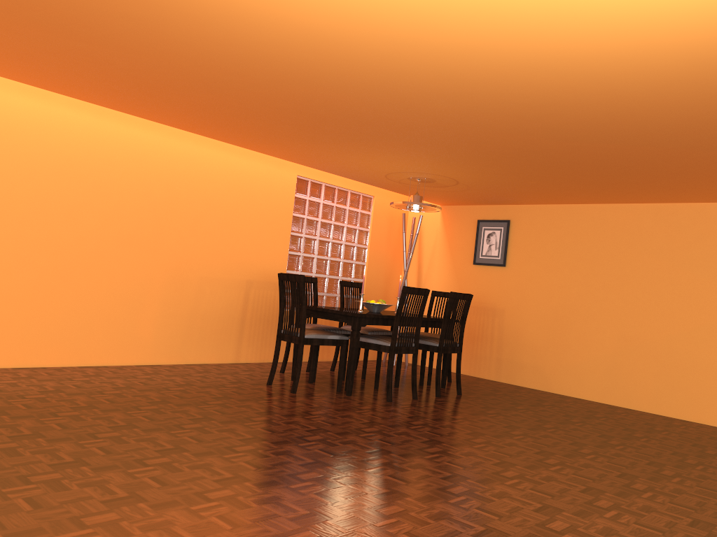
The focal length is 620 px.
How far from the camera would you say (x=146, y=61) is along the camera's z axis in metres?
2.94

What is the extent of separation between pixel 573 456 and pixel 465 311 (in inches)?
70.1

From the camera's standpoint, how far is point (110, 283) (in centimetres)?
444

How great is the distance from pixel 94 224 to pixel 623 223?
13.8 ft

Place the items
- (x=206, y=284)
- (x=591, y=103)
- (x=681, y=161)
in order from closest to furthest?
1. (x=591, y=103)
2. (x=681, y=161)
3. (x=206, y=284)

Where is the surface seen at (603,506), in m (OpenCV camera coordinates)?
(0.97, 0.94, 2.46)

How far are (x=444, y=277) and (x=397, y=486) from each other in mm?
4197

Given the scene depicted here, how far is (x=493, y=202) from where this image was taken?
237 inches

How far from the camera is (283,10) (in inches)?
87.1

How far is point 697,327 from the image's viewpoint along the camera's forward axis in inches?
191

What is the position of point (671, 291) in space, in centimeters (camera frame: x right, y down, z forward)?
(252, 19, 499)

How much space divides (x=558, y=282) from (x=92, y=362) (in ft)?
12.9

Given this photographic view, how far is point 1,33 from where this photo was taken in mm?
2767

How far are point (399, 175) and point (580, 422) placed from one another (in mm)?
2343

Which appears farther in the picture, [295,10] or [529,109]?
[529,109]

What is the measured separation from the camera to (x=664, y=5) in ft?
6.21

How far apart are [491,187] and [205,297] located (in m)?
2.55

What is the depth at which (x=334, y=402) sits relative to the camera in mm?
4014

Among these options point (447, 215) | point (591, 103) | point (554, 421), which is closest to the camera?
point (591, 103)

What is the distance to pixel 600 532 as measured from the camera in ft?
7.10

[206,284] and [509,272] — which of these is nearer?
[206,284]

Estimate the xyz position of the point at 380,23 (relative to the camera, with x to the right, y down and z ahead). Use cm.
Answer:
(8, -88, 224)
